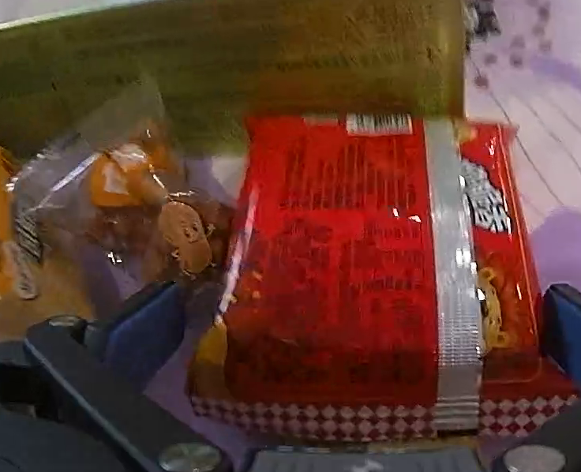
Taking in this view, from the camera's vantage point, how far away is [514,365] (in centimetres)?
11.8

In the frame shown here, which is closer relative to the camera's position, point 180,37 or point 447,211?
point 447,211

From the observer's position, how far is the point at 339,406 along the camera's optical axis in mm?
125

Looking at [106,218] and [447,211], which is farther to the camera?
[106,218]

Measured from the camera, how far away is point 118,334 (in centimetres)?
10.2

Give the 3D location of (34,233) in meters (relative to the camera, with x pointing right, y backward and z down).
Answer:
(-0.070, -0.149, 0.001)

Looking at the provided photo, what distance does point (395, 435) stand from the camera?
12.4 centimetres

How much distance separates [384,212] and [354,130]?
3.4 centimetres

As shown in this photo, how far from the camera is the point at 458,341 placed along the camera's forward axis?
0.121 m

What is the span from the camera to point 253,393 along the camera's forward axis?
0.129 metres

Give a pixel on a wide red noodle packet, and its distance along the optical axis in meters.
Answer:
(347,241), 0.140 meters

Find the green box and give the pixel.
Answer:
(167, 50)

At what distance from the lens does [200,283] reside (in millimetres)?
159

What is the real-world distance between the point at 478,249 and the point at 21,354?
0.331ft

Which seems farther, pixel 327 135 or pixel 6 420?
pixel 327 135

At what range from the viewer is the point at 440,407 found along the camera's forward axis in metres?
0.121

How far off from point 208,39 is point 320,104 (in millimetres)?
42

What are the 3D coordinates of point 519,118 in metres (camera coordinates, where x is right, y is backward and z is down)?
(0.081, -0.195, -0.041)

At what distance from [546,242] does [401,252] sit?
5.6 cm
